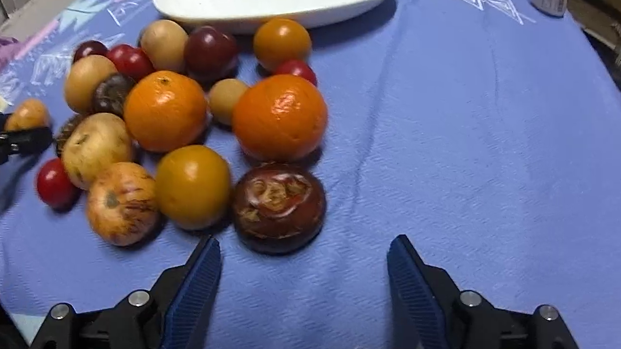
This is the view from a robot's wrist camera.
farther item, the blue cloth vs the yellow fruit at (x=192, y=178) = blue cloth
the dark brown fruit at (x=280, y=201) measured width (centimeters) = 3.9
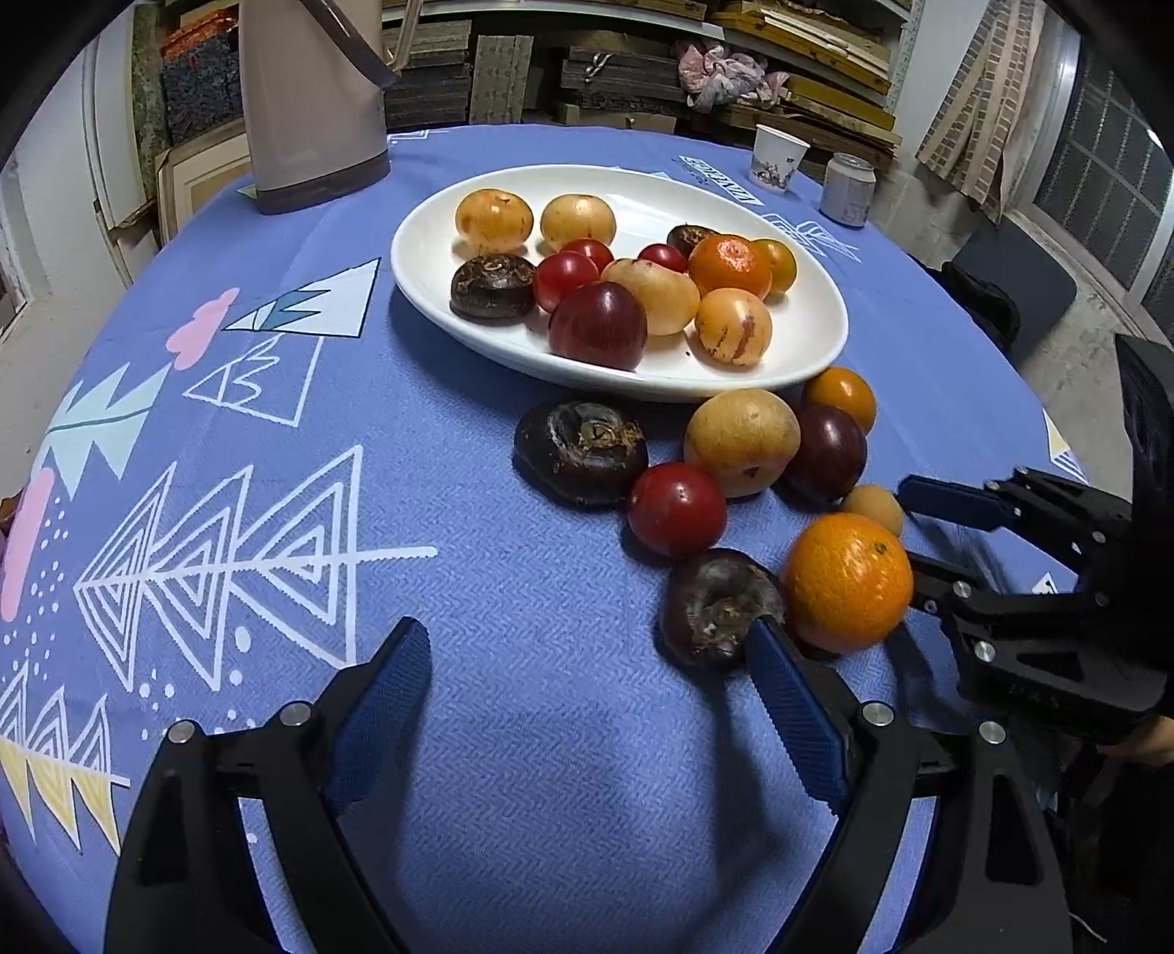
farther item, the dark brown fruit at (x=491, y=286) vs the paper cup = paper cup
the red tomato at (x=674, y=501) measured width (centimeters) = 3.1
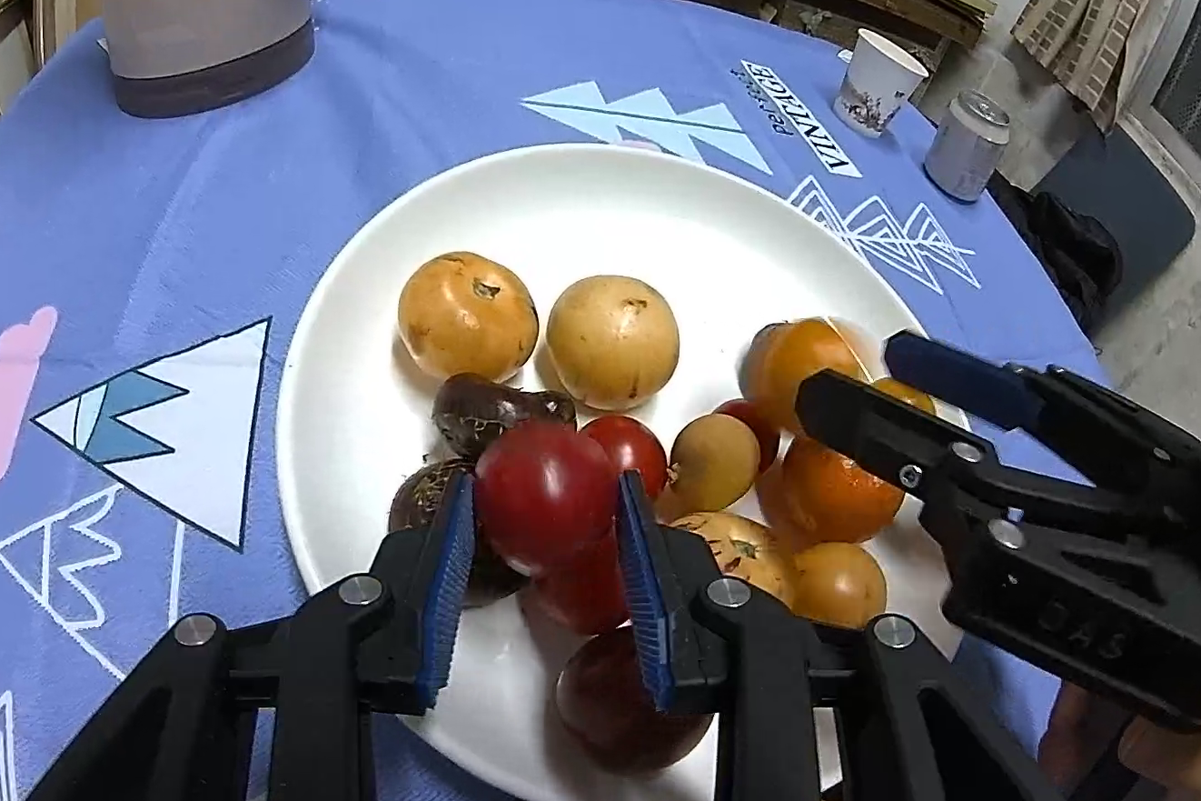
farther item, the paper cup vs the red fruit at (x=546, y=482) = paper cup
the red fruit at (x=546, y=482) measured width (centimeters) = 3.1
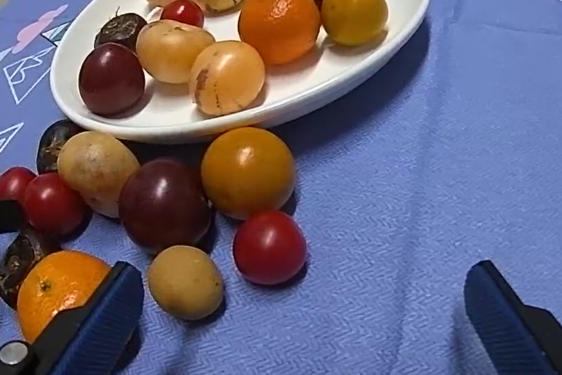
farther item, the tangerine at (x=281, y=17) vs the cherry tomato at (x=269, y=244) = tangerine
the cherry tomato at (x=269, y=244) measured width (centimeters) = 2.7
